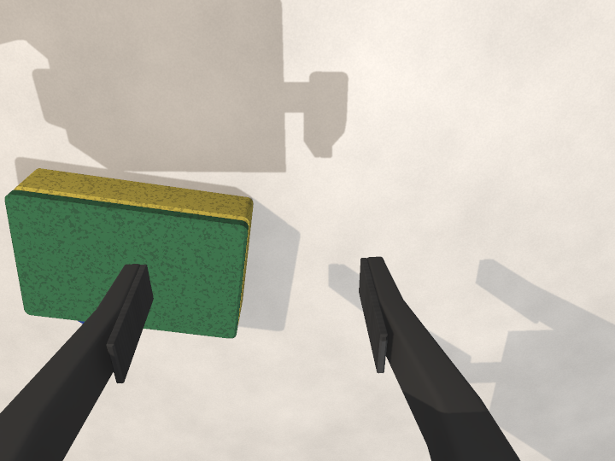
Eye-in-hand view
I want to know how far the spot at x=67, y=192 is from the camera. Use centimeters. Round it. Format: JSON
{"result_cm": 20}

Is the spot at x=348, y=234 nearer to the point the photo was taken from than the spot at x=369, y=28? Format: JSON
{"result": false}

What's the depth to the spot at x=502, y=379, in centimeters? Round it. Format: JSON
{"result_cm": 28}

What's the distance from my viewpoint to the sponge near x=120, y=229, in centimeters? Round it. Format: JSON
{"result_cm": 20}

Compute the depth of the spot at x=179, y=57 in camera coordinates. Use centimeters. Round it. Format: JSON
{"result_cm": 19}

What's the distance to the spot at x=73, y=13 from the camera position, in centimeters? Round it. Format: JSON
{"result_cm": 19}

